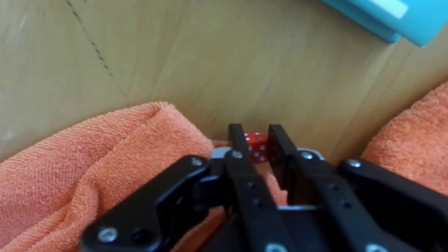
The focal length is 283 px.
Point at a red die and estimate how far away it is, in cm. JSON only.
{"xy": [257, 148], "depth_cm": 16.5}
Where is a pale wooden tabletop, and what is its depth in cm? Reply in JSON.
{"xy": [186, 59], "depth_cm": 16.4}
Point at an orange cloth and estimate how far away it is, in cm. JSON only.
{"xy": [139, 148], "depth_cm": 16.1}
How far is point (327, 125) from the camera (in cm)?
18.2
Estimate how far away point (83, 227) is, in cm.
15.6
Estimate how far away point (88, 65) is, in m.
0.161
